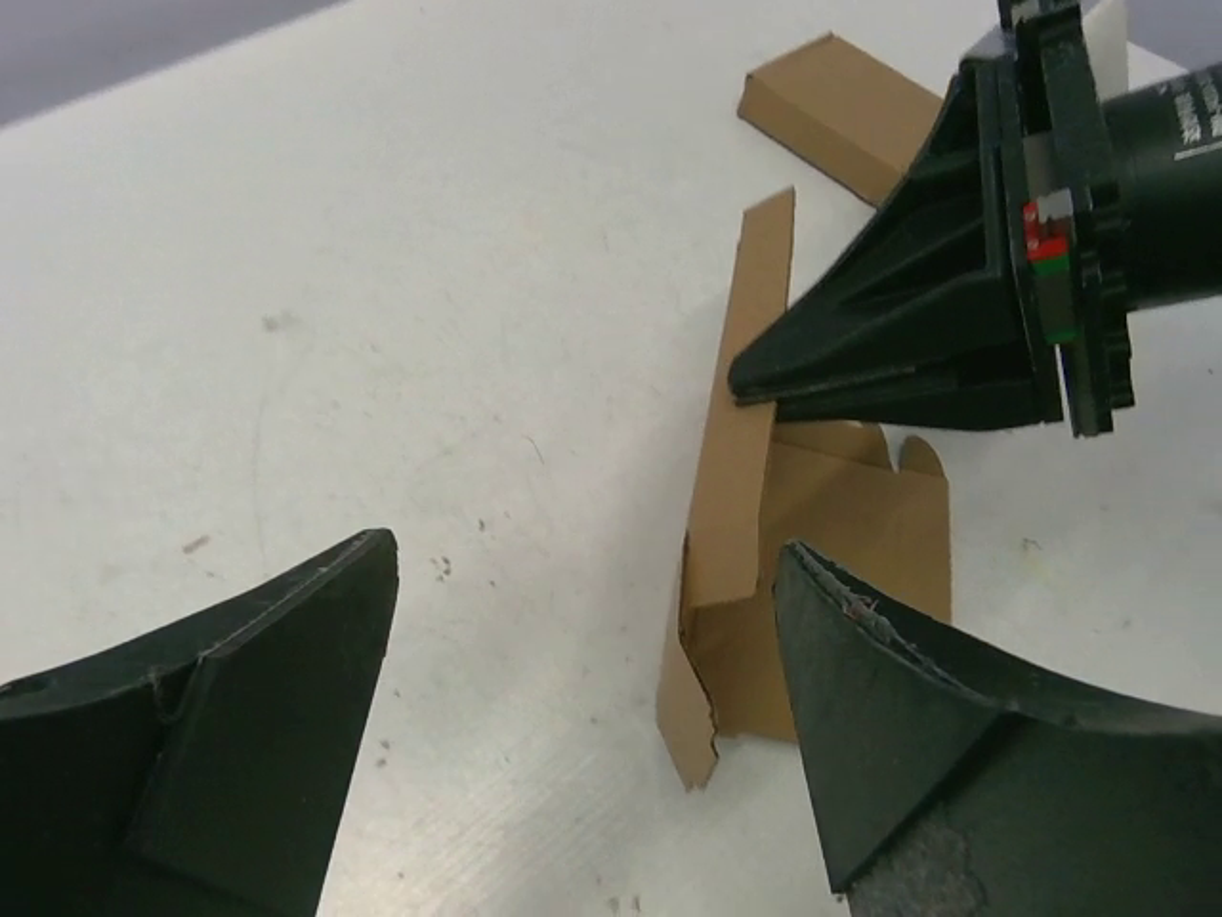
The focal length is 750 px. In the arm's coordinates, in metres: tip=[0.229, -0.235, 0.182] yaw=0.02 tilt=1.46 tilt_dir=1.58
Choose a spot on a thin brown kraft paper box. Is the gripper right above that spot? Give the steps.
Thin brown kraft paper box: at (825, 100)
Spot straight below the gripper: (582, 747)
Gap right in the picture ≈ 0.138 m
Gap up in the picture ≈ 0.373 m
Picture right, in the arm's axes = (cos(yaw), sin(yaw)) = (cos(0.02), sin(0.02)) = (1.000, 0.020)
Picture up, in the arm's axes = (-sin(yaw), cos(yaw)) = (-0.020, 1.000)
Move = gap right * picture right + gap up * picture up = 0.138 * (1.000, 0.020) + 0.373 * (-0.020, 1.000) = (0.131, 0.376) m
Target = tip + move = (0.229, -0.235) + (0.131, 0.376) = (0.360, 0.141) m
Length of the move = sqrt(0.131^2 + 0.376^2) = 0.398 m
Lined up (within 0.02 m)? 0.398 >= 0.02, so no
